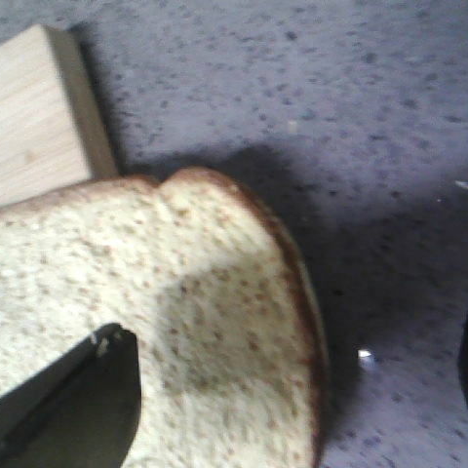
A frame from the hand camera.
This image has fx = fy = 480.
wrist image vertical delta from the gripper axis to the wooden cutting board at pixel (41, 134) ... up by 1.6 in
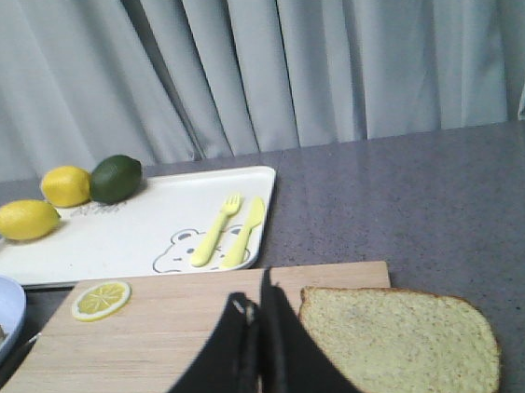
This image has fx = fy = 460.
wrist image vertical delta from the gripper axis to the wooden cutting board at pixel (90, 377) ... down by 7.9 in
